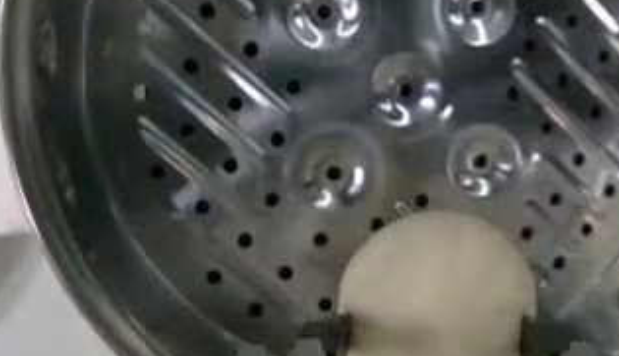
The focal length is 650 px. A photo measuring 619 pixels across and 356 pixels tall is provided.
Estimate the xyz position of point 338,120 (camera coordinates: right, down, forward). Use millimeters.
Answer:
(15, -26, 300)

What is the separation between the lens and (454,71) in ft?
0.980

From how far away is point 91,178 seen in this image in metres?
0.274

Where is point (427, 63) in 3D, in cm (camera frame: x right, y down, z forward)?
(5.6, -5.3, 29.7)

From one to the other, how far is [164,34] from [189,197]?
0.072 meters

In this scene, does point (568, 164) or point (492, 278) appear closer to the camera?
point (492, 278)

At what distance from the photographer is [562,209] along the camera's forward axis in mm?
316

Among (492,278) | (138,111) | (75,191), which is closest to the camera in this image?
(492,278)

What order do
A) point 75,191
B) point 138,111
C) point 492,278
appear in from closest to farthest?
point 492,278 < point 75,191 < point 138,111

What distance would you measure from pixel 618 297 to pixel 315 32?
19.4 cm

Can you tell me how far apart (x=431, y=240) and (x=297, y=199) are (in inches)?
3.57

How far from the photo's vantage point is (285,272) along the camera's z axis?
31.6cm

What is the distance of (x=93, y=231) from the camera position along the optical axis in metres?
0.261

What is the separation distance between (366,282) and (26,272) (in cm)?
29.1

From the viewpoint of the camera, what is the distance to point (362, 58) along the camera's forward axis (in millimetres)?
295

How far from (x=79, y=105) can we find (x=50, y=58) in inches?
1.21

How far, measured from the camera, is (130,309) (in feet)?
0.813

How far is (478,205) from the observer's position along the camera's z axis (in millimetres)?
312

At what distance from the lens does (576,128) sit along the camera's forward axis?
1.009 feet

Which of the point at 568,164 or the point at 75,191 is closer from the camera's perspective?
the point at 75,191

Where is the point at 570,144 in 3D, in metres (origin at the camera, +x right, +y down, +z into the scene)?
(0.132, -0.017, 0.309)
